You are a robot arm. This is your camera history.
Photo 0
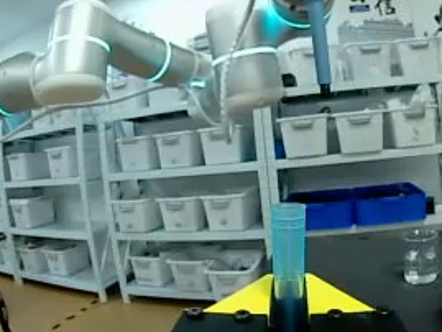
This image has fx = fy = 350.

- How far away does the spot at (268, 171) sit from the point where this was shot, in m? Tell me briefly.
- Close to 2.05 meters.
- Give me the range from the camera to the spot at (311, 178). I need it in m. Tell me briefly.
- About 2.48 meters.
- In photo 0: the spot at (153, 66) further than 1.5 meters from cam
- no
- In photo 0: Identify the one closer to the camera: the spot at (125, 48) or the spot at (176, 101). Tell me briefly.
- The spot at (125, 48), by the look of it.
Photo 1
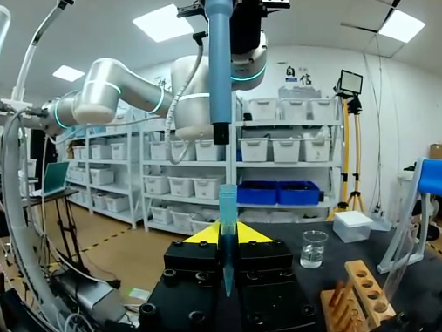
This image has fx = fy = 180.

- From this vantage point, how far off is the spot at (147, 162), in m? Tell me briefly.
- 2.20 meters, roughly.
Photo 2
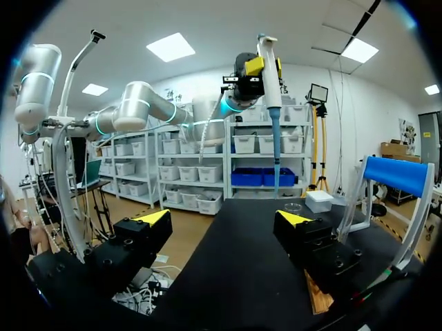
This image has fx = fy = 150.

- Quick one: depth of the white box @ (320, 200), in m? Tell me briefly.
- Roughly 0.52 meters from the viewpoint.
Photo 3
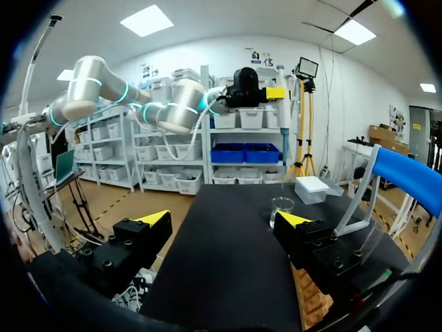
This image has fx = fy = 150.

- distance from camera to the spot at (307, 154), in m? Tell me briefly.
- 1.79 meters from the camera.
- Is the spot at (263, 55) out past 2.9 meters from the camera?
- no
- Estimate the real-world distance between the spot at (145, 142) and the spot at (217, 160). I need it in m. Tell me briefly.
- Around 1.51 meters.
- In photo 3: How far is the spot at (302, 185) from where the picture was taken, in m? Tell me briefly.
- It's 0.51 meters away.
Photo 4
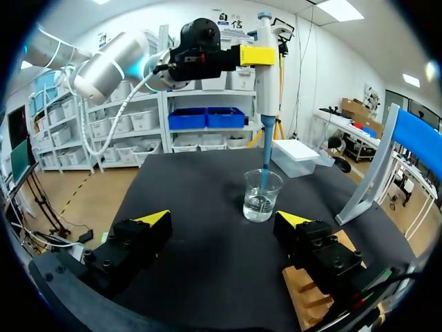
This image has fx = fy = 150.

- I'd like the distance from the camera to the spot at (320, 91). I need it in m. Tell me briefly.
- Around 2.07 meters.
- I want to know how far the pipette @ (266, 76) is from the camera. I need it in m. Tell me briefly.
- Roughly 0.15 meters.
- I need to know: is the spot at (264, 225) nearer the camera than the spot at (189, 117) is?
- yes
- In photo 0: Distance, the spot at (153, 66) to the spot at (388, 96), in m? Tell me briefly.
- Straight line: 1.93 meters.
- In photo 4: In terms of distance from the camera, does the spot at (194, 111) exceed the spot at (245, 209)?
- yes
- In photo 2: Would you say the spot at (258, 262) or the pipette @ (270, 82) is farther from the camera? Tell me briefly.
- The spot at (258, 262) sits farther back.
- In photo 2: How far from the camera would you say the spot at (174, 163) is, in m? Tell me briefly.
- Maybe 2.65 meters.
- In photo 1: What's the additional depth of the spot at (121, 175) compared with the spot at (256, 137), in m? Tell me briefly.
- The gap is 0.67 meters.
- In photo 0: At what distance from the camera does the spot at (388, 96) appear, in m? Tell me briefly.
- Close to 2.13 meters.
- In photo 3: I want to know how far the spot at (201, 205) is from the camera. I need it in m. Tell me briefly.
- Estimated at 0.52 meters.
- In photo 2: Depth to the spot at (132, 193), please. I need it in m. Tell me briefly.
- The camera is 2.55 meters from the spot at (132, 193).
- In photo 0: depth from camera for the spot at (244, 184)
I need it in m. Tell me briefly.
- About 2.52 meters.
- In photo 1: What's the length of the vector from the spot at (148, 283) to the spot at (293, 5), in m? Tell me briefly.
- 3.02 meters
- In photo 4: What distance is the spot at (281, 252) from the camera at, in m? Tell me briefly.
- 0.19 meters, roughly.
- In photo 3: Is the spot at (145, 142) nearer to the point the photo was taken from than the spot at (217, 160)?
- no
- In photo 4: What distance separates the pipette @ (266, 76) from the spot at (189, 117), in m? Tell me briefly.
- Somewhere around 1.45 meters.
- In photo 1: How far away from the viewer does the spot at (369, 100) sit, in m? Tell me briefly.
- About 1.84 meters from the camera.
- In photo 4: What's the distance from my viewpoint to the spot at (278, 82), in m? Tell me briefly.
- 0.15 meters.
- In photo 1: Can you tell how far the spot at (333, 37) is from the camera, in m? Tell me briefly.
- About 1.69 meters from the camera.
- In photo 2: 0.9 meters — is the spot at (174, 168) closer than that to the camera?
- no
